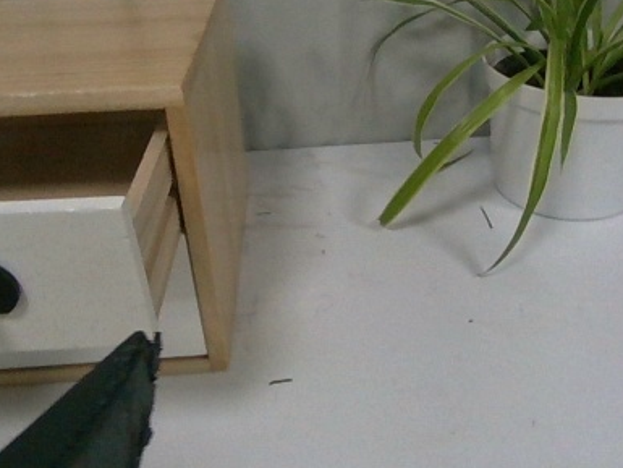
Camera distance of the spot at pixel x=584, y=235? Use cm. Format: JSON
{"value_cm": 59}
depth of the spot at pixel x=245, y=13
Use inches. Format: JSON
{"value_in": 25}
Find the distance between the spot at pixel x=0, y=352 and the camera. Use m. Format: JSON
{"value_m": 0.32}
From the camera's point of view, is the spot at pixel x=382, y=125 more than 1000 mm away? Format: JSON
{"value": false}
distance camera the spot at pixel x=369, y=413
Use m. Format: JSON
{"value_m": 0.44}
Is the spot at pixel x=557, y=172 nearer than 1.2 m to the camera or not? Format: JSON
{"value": true}
